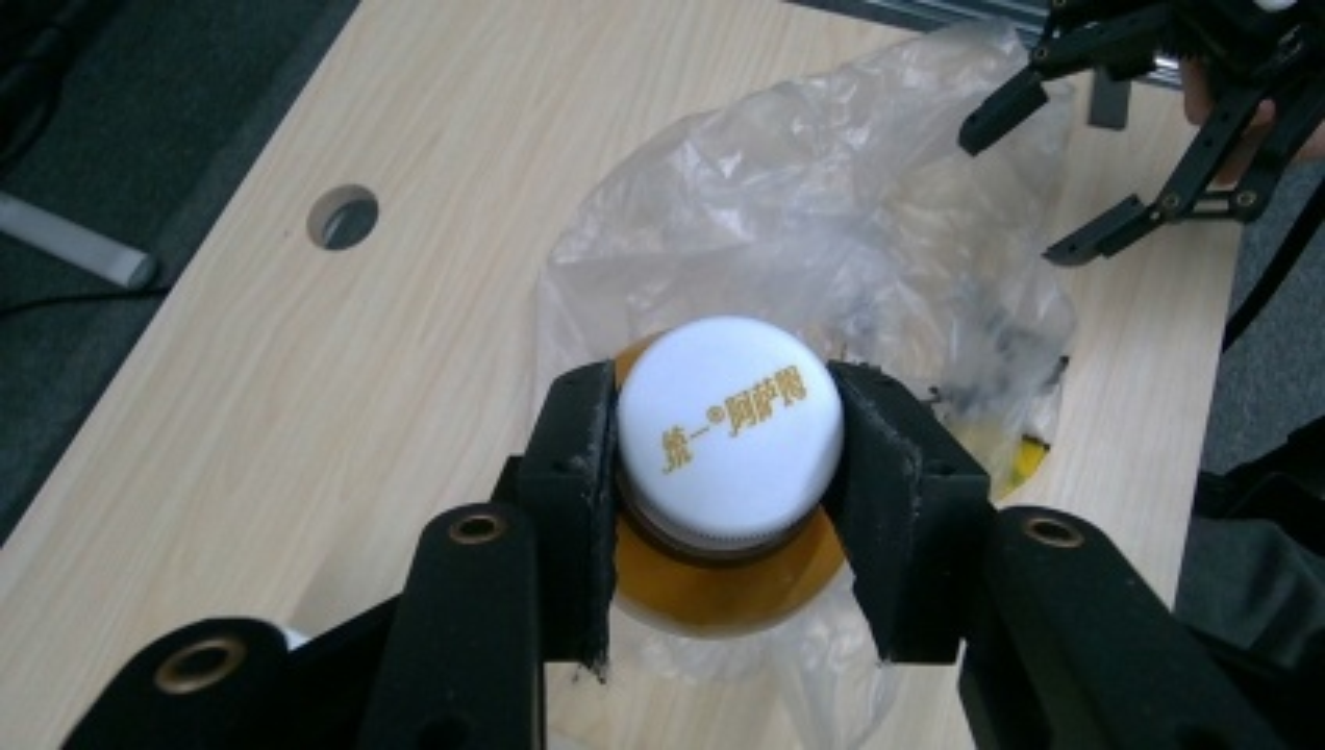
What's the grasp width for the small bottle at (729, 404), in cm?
Probably around 2.7 cm.
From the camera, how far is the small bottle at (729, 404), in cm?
About 9.1 cm from the camera.
